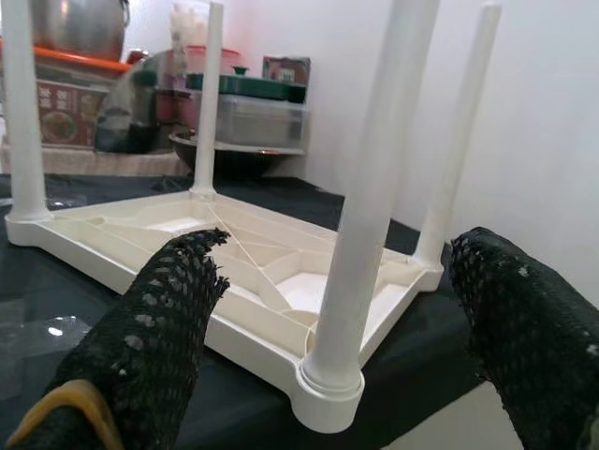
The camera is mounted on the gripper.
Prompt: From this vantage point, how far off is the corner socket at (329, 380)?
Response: 11.3 inches

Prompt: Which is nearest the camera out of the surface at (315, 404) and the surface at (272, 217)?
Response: the surface at (315, 404)

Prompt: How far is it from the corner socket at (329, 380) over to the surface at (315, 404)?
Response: 0.8 inches

